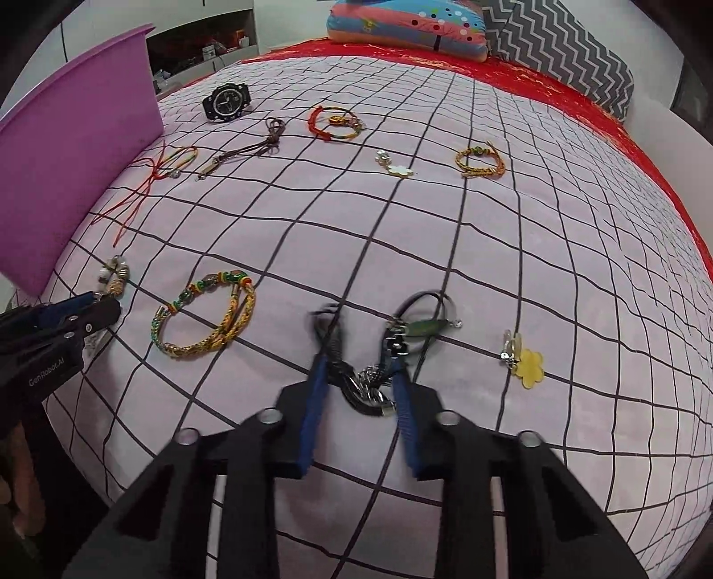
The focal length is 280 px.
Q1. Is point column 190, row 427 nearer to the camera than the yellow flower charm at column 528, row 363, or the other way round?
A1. Point column 190, row 427.

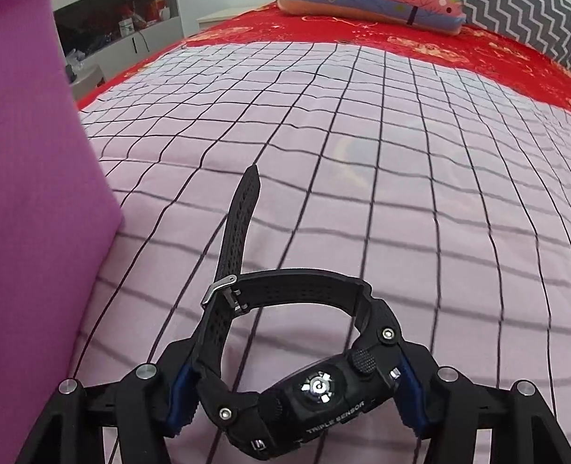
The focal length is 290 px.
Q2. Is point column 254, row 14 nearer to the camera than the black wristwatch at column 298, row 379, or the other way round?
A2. The black wristwatch at column 298, row 379.

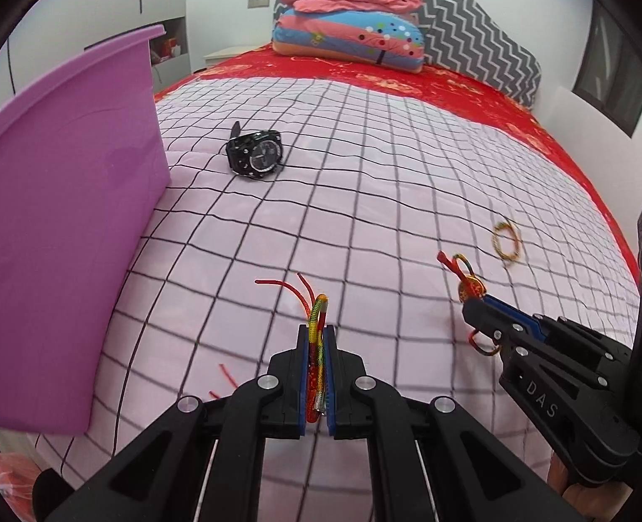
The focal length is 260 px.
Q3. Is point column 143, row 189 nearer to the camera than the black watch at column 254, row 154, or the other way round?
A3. Point column 143, row 189.

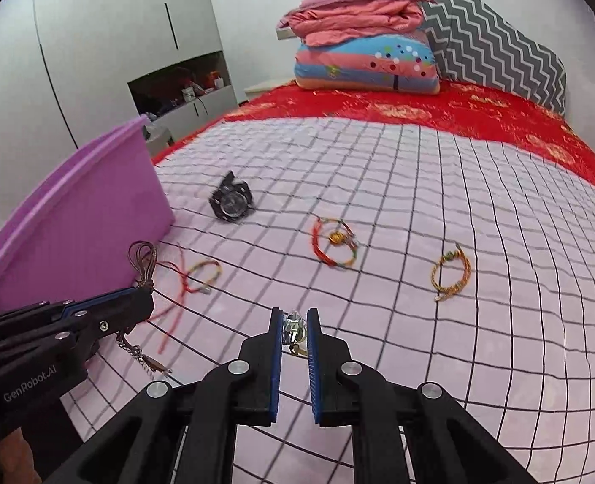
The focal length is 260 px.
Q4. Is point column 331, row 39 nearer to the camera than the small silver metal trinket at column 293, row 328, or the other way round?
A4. The small silver metal trinket at column 293, row 328.

